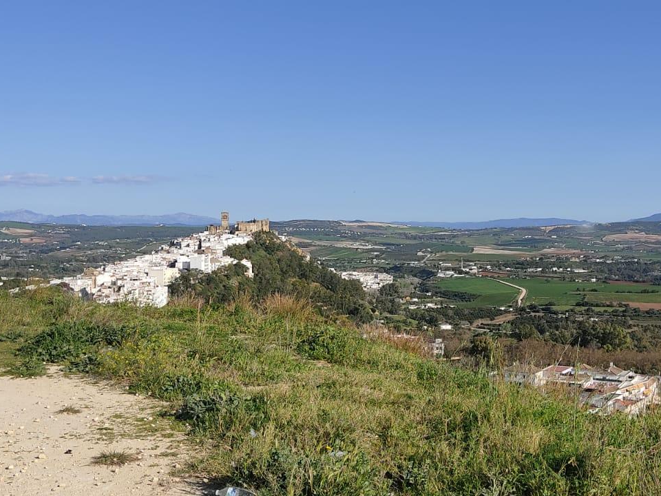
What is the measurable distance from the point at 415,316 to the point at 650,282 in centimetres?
3634

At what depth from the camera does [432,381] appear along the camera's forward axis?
6345 millimetres

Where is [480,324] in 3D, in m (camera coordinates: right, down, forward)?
(8.75, 4.48, 36.46)

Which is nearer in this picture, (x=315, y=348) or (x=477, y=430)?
(x=477, y=430)

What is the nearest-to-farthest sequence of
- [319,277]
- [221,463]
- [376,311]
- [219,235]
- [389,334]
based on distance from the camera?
1. [221,463]
2. [389,334]
3. [376,311]
4. [319,277]
5. [219,235]

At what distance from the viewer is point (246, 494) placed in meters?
3.48

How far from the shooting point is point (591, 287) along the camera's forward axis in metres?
56.9

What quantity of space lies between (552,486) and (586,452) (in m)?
0.40

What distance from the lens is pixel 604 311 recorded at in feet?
140

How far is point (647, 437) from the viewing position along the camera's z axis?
4.19 meters

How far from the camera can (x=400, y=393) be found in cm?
573

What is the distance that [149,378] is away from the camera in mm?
6118

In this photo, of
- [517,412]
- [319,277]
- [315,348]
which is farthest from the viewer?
[319,277]

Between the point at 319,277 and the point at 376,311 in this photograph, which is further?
the point at 319,277

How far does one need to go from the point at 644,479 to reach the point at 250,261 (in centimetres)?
4210

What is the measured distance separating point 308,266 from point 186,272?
10.1 metres

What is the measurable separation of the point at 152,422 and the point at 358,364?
278 cm

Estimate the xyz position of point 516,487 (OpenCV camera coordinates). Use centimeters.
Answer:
(103, 133, 346)

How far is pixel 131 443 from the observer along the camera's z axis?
14.7 ft

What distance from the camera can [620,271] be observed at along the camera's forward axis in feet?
237

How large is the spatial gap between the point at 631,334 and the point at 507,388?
22650mm

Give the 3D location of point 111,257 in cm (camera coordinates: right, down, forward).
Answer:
(-2403, 112, 7327)

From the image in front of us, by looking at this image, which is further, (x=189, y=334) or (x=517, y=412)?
(x=189, y=334)
